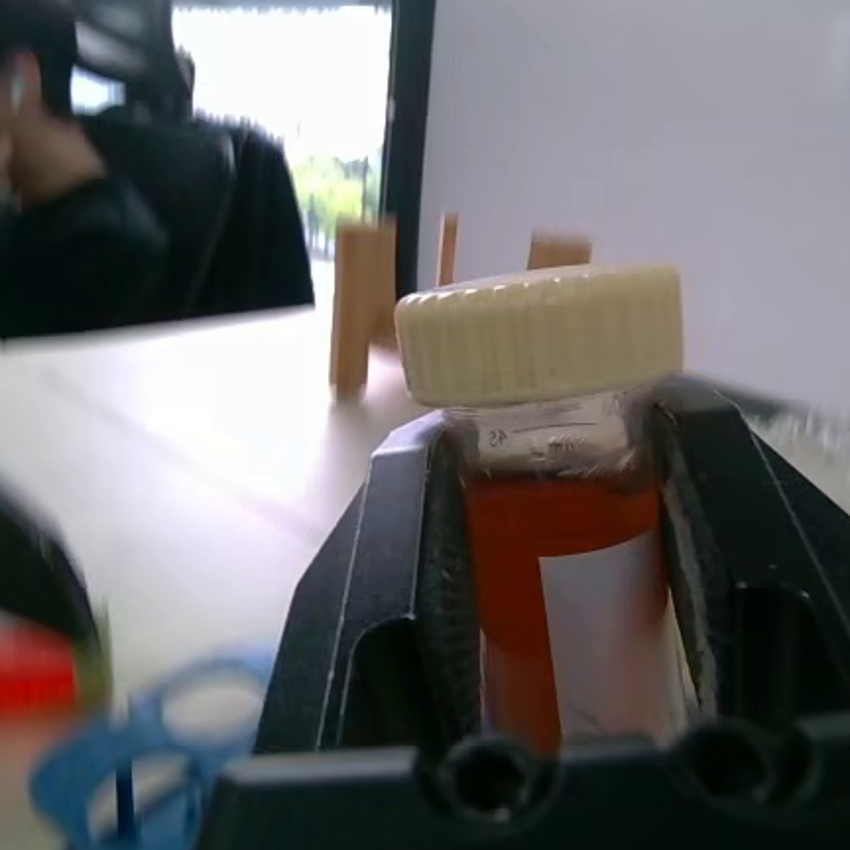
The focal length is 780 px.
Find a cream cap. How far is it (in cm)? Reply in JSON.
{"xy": [591, 329], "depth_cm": 8.0}
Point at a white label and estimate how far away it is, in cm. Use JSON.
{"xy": [622, 683], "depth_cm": 9.2}
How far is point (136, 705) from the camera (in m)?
0.225
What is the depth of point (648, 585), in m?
0.092
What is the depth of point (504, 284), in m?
0.082
